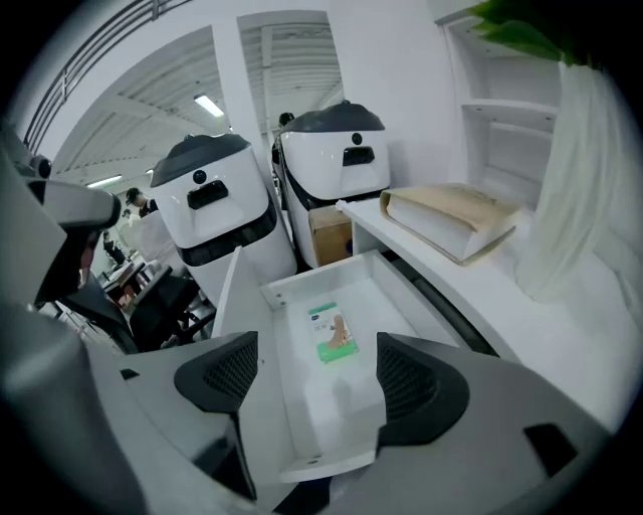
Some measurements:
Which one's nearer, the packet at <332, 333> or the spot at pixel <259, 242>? the packet at <332, 333>
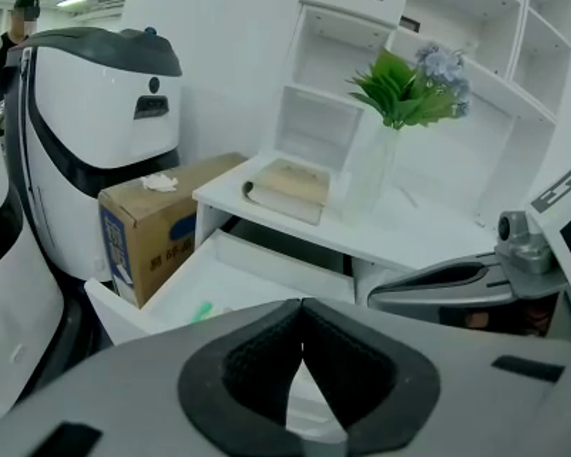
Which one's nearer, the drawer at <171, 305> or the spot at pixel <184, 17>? the drawer at <171, 305>
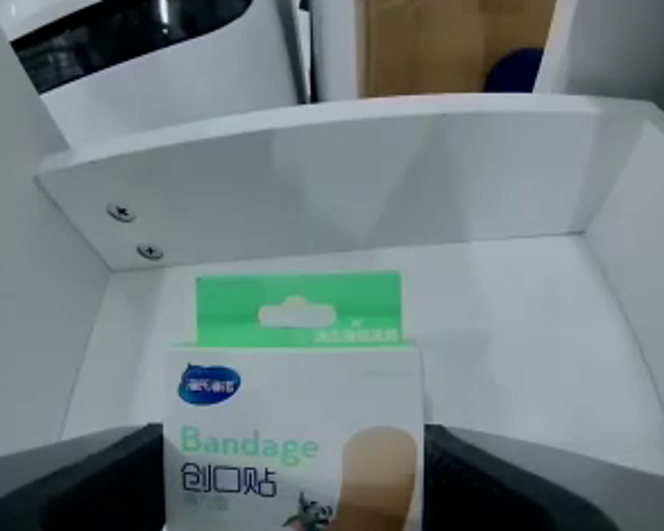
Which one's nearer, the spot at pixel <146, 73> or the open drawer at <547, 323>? the open drawer at <547, 323>
